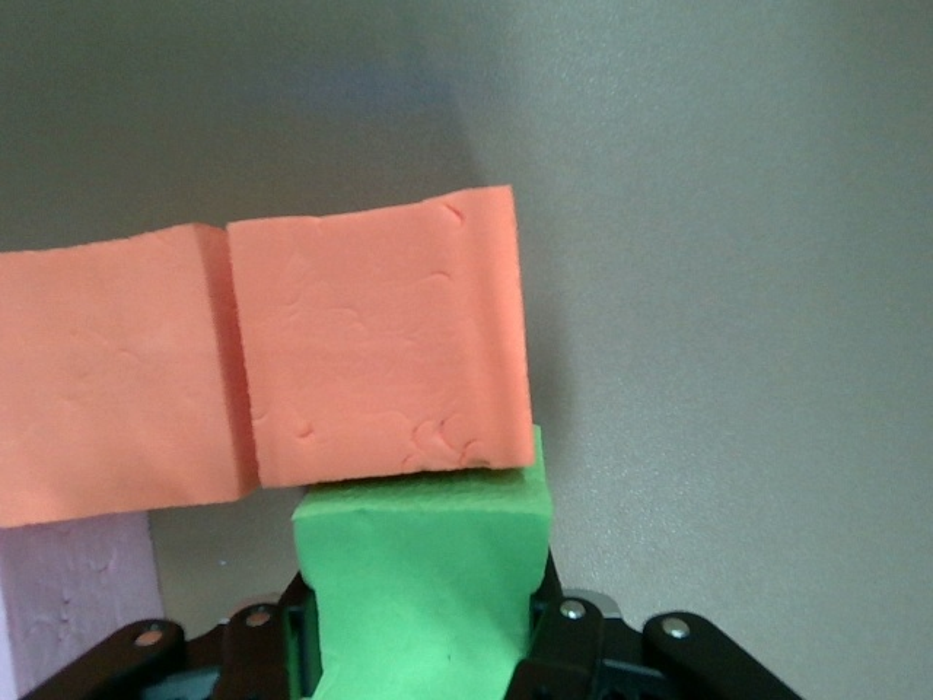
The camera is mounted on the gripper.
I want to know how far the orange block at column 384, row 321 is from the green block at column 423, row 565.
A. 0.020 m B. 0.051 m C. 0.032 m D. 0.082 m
B.
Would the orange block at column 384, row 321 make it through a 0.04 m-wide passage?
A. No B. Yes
A.
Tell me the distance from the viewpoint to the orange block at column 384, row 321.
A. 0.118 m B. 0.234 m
A.
